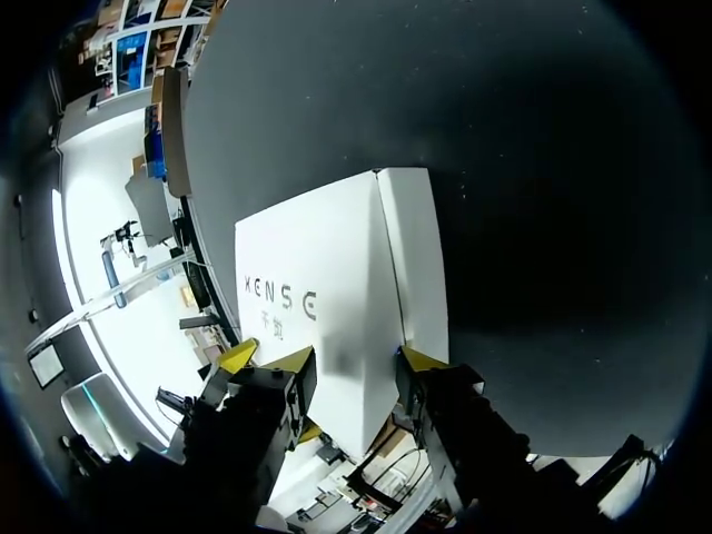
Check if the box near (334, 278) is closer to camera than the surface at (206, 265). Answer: yes
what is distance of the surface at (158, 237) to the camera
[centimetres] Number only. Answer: 206.5
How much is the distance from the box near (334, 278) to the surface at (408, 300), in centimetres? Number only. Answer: 3.6
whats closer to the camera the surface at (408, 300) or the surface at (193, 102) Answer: surface at (408, 300)
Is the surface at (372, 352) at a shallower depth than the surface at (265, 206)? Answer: yes
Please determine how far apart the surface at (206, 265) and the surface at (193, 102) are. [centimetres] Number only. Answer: 95.5
